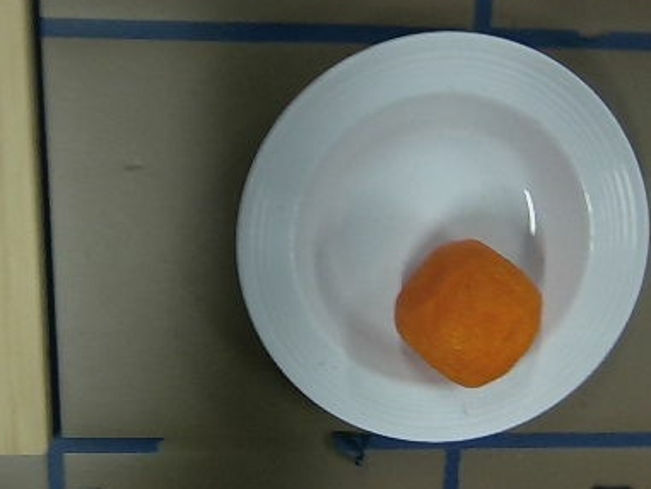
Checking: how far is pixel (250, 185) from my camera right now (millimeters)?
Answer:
~408 millimeters.
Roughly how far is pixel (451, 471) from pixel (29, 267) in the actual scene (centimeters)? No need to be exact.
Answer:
~28 centimeters.
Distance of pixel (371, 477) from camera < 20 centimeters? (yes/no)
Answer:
No.
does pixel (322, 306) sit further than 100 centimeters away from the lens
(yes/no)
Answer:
No.
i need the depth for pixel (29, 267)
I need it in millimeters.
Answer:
~420 millimeters.
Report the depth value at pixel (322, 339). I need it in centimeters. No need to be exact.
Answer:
~44 centimeters.
